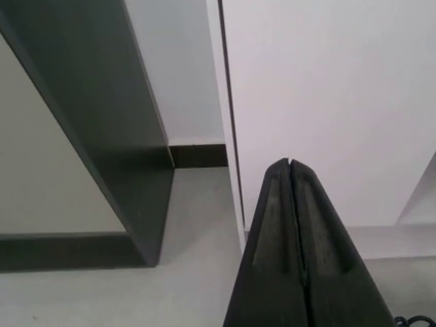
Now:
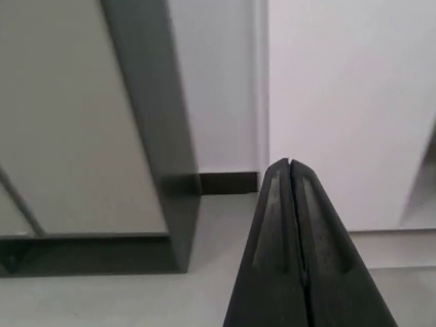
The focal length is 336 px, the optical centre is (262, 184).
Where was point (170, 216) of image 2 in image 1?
[127, 213]
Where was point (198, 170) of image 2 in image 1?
[168, 142]
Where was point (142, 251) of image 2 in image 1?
[103, 244]
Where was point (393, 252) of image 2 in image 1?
[389, 239]
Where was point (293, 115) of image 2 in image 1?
[270, 101]
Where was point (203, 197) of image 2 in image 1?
[177, 171]
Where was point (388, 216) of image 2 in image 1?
[389, 212]
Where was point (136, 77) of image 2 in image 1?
[48, 50]
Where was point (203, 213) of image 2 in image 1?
[176, 189]
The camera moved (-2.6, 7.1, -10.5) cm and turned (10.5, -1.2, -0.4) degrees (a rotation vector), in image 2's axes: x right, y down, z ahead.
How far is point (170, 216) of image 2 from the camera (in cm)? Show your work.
Same point in image 1: (127, 213)
Lens distortion: small
Without the rotation = (127, 213) rotated by (-10.5, 1.2, 0.4) degrees = (130, 275)
Disparity in y = 275 - 216 = 59 px
Pixels from centre = 275 - 184 = 91 px
Depth = (focal length * move down - pixels from centre * move ahead) / disparity = (336 * 7.1 - 91 * (-10.5)) / 59 = (2385.6 - (-955.5)) / 59 = 3341.1 / 59 = 56.6 cm
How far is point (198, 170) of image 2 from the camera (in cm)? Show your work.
Same point in image 1: (168, 142)
Lens distortion: small
Without the rotation = (168, 142) rotated by (-10.5, 1.2, 0.4) degrees = (176, 203)
Disparity in y = 203 - 170 = 33 px
Pixels from centre = 203 - 184 = 19 px
Depth = (focal length * move down - pixels from centre * move ahead) / disparity = (336 * 7.1 - 19 * (-10.5)) / 33 = (2385.6 - (-199.5)) / 33 = 2585.1 / 33 = 78.3 cm
